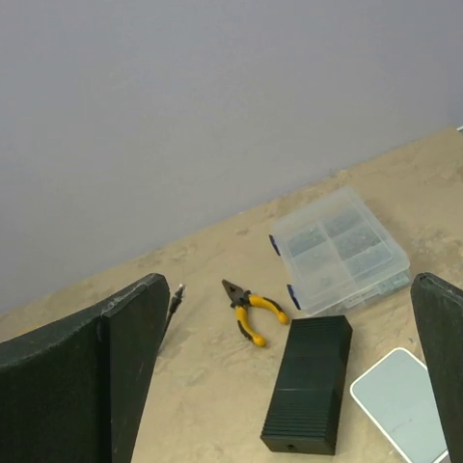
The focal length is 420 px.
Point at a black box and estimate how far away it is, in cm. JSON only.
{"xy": [302, 420], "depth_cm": 38.6}
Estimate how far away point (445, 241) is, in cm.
52.1
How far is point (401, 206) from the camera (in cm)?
60.6
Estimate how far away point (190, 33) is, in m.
0.603
